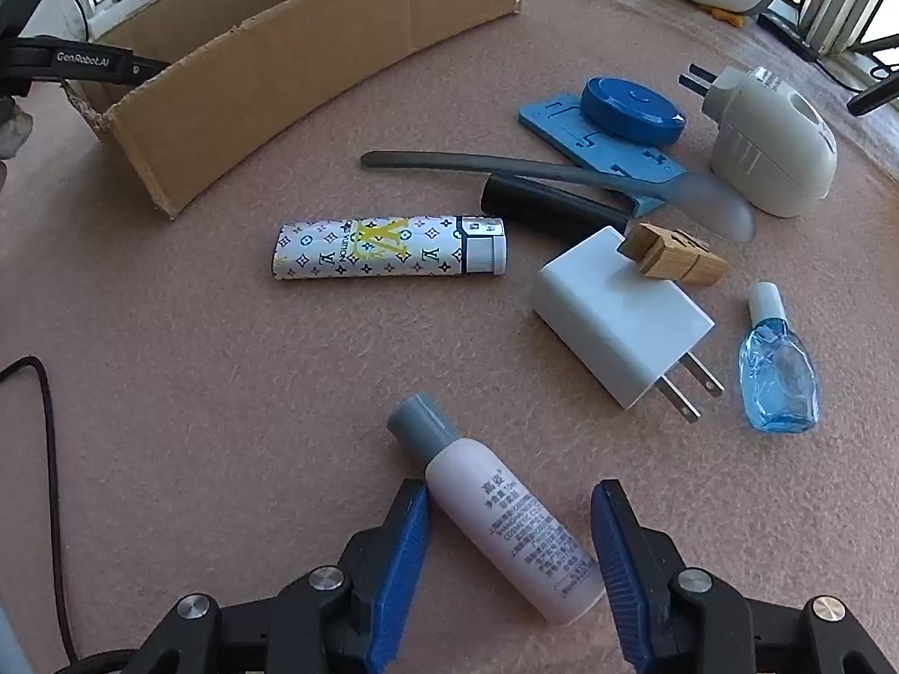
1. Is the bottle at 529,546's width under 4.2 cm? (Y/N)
Y
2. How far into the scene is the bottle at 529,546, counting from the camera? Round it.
Roughly 11 cm from the viewpoint.
